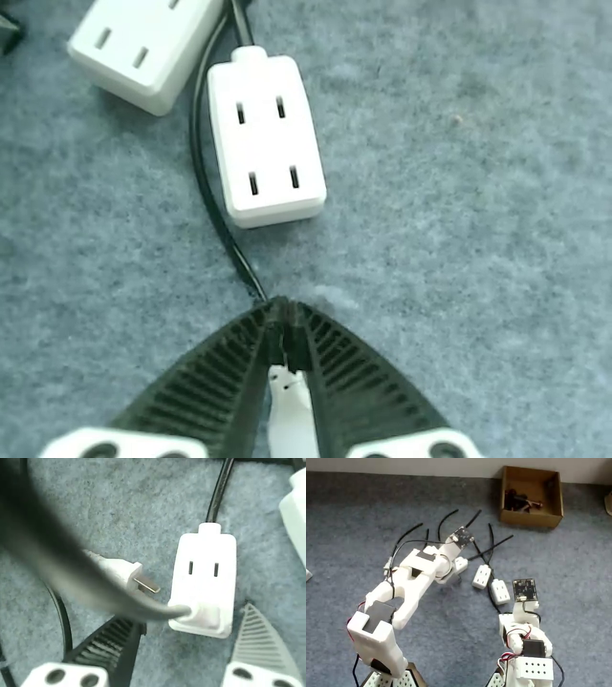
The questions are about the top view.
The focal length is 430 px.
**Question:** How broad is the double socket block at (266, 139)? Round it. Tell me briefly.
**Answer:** Maybe 3 centimeters.

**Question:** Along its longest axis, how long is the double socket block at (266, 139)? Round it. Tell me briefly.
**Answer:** 6 centimeters, roughly.

